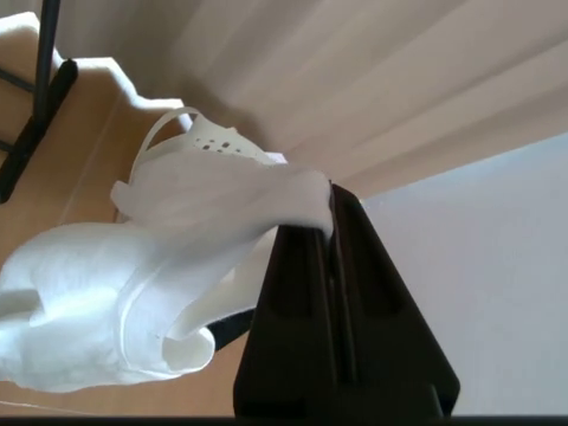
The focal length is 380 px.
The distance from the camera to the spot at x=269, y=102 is 41 inches.
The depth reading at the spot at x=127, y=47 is 40 inches.
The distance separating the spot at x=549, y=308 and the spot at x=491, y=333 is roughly 5 inches.
